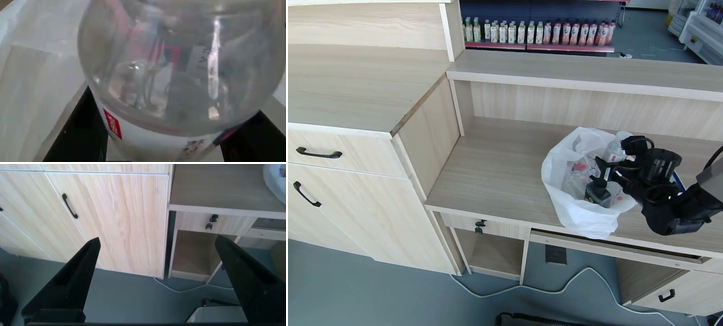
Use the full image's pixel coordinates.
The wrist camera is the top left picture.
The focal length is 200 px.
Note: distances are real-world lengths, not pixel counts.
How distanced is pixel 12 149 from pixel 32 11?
0.12 m

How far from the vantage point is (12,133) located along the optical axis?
172 mm

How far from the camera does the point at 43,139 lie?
0.19 meters

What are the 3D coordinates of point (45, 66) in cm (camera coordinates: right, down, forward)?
(-9.4, -1.4, 18.5)

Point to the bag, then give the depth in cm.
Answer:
(16, 95), 17.1 cm

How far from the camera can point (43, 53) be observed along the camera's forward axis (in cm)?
18.1

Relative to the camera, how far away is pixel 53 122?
0.20 meters

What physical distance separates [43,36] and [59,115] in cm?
8.0

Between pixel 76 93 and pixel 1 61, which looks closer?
pixel 1 61

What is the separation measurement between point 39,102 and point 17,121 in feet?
0.08

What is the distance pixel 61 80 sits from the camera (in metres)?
0.20

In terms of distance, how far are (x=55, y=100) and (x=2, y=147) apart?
2.28 inches

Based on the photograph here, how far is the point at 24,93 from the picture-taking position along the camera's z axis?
175 millimetres

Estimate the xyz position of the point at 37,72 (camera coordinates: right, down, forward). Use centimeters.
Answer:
(-9.9, -0.8, 18.1)

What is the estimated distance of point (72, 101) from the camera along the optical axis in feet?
0.68

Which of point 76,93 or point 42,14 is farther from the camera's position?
point 76,93

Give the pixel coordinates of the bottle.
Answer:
(190,72)

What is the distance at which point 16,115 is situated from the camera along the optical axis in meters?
0.17
